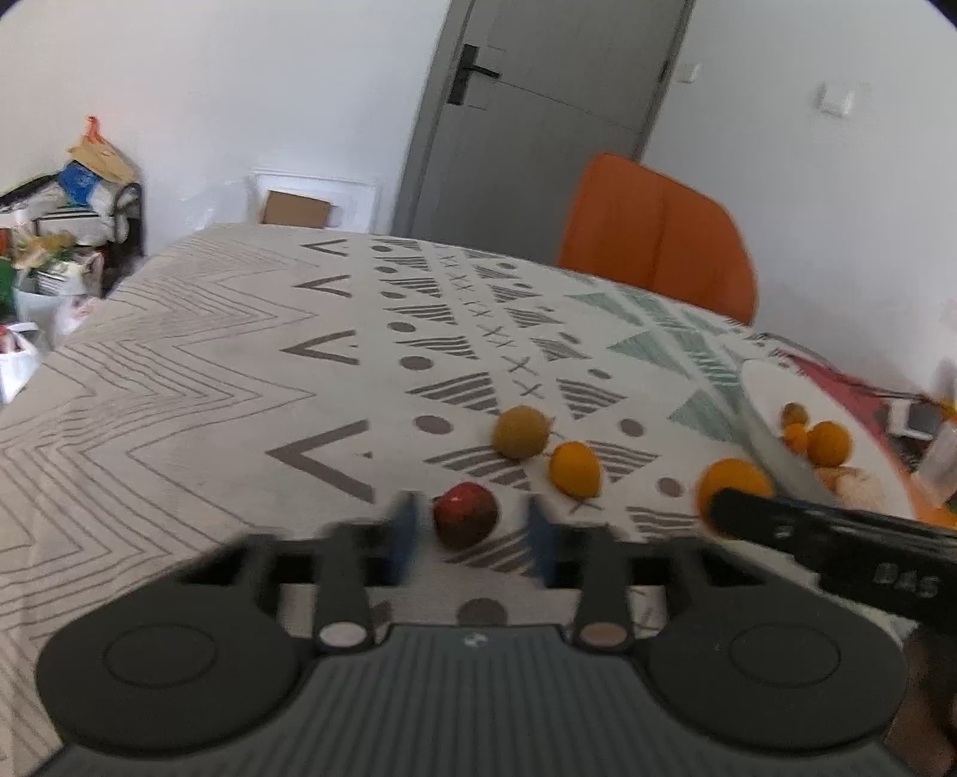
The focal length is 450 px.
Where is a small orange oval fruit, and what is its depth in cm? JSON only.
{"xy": [576, 470], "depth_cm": 19.5}
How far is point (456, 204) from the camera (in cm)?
152.0
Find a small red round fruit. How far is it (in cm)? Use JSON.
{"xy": [465, 516], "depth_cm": 15.4}
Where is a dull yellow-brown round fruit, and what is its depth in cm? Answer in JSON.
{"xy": [521, 432], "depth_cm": 20.2}
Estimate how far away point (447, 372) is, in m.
0.243
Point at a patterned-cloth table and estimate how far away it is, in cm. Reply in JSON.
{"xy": [180, 389], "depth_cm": 17.8}
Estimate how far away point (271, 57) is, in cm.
103.4
